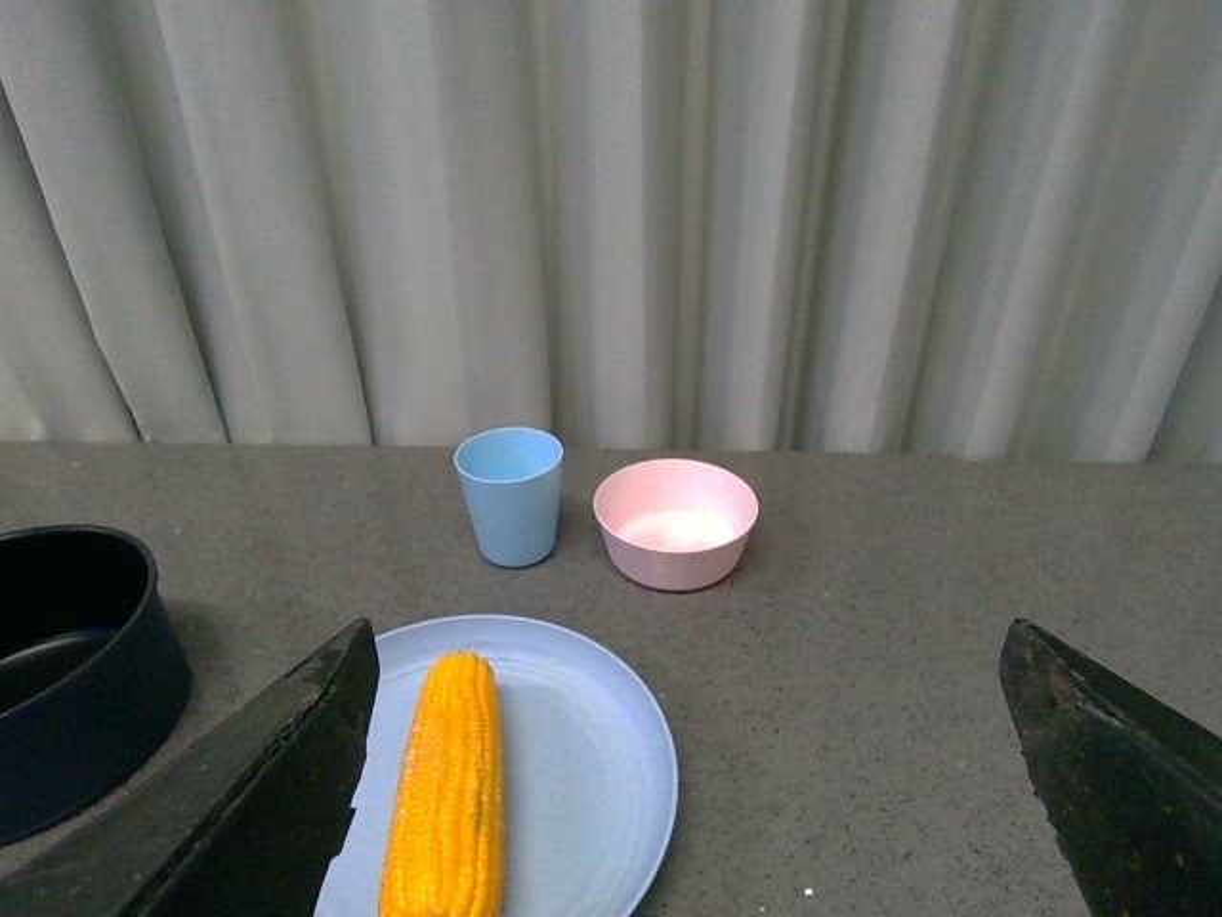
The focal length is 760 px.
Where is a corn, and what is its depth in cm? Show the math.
Pixel: (442, 789)
Opposite edges: (400, 784), (505, 784)
Apparent span = 505 - 400 = 105 px
Actual span ≈ 4.8 cm
Depth = focal length * actual span / apparent span = 760 * 4.8 / 105 = 34.7 cm
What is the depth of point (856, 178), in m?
0.613
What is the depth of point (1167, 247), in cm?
60.4
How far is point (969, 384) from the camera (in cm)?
68.7
